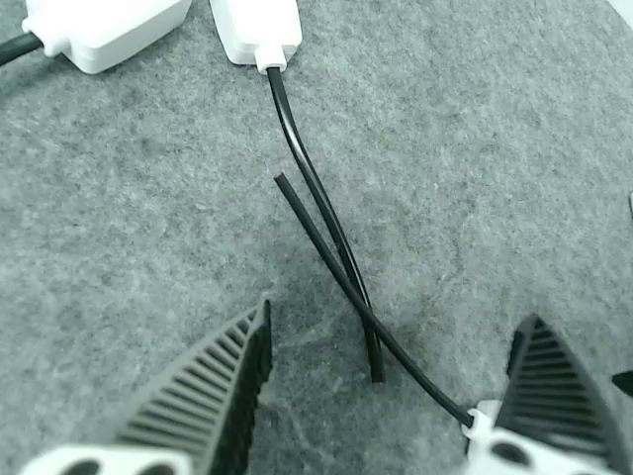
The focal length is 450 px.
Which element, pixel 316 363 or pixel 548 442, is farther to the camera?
pixel 316 363

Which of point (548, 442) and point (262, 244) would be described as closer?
point (548, 442)

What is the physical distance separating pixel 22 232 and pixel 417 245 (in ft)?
0.53

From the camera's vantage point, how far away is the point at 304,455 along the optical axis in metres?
0.17

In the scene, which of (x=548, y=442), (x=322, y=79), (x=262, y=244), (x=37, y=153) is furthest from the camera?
(x=322, y=79)

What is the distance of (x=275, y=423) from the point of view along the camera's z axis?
169mm

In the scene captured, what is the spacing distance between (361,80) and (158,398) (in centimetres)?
17.9

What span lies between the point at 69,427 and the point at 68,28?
0.13m

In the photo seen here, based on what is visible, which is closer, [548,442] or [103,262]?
[548,442]

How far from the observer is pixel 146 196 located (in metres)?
0.16

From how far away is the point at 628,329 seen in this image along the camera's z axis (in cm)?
27.7

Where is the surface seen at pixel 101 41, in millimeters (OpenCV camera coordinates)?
(-68, -63, 143)

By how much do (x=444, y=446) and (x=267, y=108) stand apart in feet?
0.55

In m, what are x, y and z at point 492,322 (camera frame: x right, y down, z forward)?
(0.091, 0.043, 0.230)

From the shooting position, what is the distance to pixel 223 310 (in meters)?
0.17

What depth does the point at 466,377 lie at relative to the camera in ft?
0.71

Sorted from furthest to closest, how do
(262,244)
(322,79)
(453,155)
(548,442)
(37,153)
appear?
1. (453,155)
2. (322,79)
3. (262,244)
4. (37,153)
5. (548,442)

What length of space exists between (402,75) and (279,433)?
0.591ft

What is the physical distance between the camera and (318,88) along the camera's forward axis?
0.683 feet

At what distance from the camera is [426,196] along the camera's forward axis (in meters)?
0.23

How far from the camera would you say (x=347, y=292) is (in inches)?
7.40

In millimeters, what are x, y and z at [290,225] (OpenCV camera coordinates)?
(-10, -6, 186)
